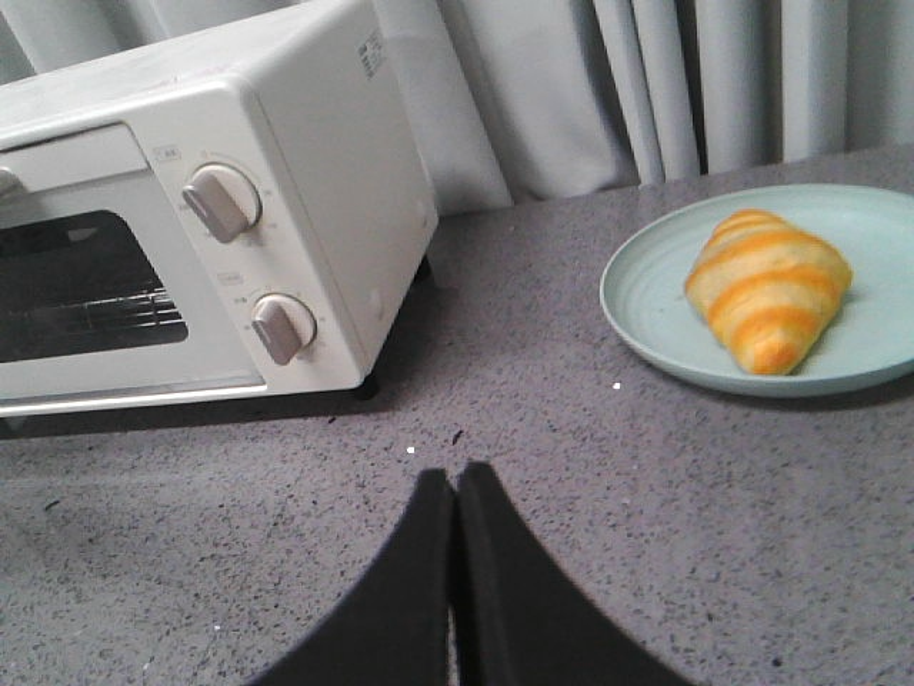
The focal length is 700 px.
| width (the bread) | 8.3 cm |
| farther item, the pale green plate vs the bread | the pale green plate |
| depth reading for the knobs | 34.4 cm |
